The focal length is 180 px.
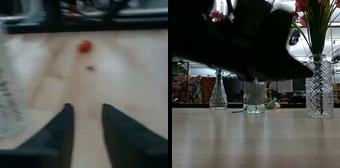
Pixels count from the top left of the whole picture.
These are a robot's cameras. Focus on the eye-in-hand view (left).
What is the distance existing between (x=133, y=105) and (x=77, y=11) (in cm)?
34.0

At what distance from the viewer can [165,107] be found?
23.1 cm

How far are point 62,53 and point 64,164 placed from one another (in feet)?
1.08

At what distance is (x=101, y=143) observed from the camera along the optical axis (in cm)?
19.2

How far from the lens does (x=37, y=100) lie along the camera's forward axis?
0.842ft

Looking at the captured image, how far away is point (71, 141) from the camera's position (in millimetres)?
82

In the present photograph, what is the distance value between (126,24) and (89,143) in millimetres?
346

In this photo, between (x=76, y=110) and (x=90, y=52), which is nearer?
(x=76, y=110)

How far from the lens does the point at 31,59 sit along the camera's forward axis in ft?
1.19

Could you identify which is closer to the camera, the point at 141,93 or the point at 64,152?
the point at 64,152

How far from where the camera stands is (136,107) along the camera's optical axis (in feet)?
0.77

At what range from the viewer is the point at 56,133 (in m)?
0.07

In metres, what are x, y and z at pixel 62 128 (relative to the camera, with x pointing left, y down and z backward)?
(0.009, 0.018, -0.073)

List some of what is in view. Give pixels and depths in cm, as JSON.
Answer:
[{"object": "small red scrap", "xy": [84, 46], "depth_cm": 37.0}]

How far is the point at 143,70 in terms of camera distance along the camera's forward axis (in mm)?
305

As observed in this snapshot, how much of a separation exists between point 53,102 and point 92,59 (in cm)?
13.4

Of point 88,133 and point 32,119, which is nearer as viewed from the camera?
point 88,133

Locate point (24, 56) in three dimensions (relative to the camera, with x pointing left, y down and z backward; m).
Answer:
(0.125, -0.059, -0.378)
